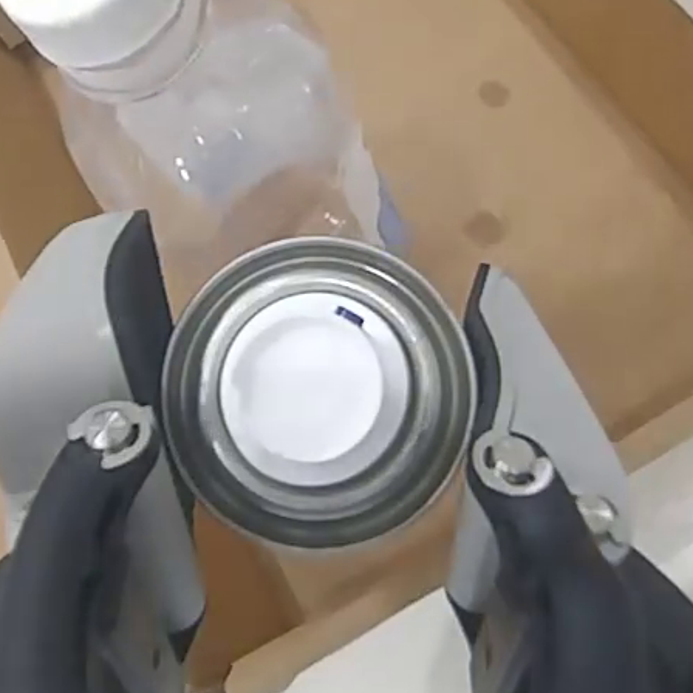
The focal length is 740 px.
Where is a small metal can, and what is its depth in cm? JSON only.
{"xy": [319, 378], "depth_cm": 10.7}
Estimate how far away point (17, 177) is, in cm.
28.4
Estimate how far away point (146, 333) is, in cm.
11.9
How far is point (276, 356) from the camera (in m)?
0.108
